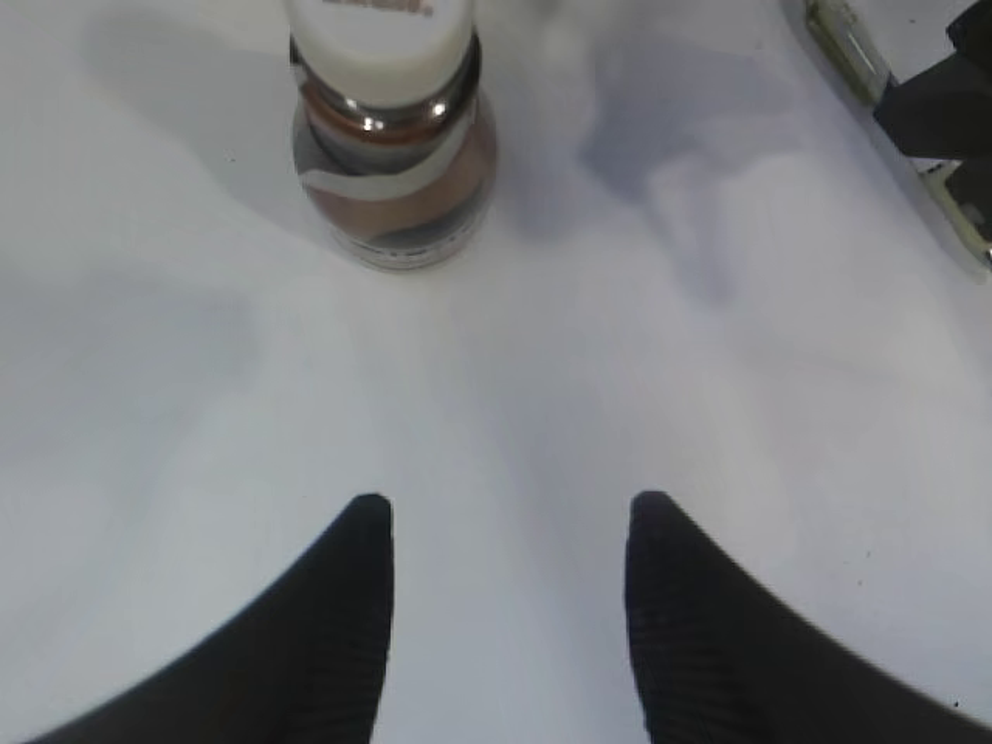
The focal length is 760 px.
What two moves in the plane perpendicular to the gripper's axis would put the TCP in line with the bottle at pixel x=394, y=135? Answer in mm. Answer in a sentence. You'd move 24 millimeters to the left and 57 millimeters up.
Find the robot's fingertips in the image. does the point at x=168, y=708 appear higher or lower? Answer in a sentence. The point at x=168, y=708 is lower in the image.
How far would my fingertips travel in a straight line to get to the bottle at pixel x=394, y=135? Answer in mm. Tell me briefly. About 86 millimeters straight-line.
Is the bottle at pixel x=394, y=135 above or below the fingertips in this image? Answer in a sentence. The bottle at pixel x=394, y=135 appears above the fingertips in the image.
